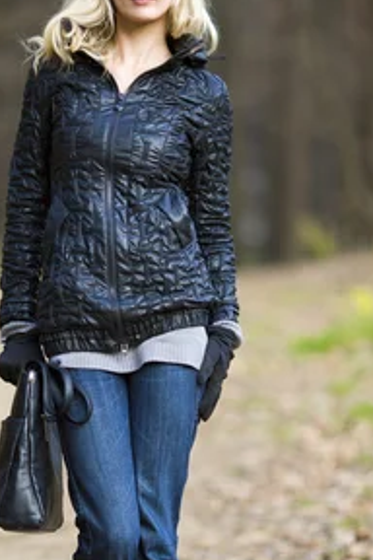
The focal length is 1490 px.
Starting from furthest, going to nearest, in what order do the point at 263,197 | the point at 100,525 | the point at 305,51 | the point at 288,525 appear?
the point at 263,197 → the point at 305,51 → the point at 288,525 → the point at 100,525

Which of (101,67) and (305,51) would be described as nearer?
(101,67)

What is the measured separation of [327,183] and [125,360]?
179 ft

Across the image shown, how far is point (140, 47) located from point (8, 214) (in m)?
0.67

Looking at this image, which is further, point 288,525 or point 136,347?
point 288,525

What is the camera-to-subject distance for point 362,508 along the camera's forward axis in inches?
346

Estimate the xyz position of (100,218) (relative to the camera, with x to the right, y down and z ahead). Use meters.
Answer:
(-0.26, -0.18, 4.49)

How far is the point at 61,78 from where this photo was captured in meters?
4.64

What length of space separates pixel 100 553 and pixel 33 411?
474mm

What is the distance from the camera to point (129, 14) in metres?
4.65

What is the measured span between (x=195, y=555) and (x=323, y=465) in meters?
1.93

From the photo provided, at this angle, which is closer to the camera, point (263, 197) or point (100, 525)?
point (100, 525)

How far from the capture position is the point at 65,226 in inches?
178

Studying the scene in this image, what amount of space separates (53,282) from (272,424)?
7212mm

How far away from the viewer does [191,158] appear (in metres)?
4.72

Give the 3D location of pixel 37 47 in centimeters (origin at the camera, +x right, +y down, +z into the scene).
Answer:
(-48, -76, 487)

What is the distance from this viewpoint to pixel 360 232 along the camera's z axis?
27.7m

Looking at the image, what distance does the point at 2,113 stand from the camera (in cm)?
4386

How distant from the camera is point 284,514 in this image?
9.02m

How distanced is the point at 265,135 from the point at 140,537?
52.1m

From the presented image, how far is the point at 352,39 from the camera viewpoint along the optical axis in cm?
3382

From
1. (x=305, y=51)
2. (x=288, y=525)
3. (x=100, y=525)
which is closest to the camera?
(x=100, y=525)

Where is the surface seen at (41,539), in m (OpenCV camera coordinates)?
(-0.84, 1.50, 8.58)
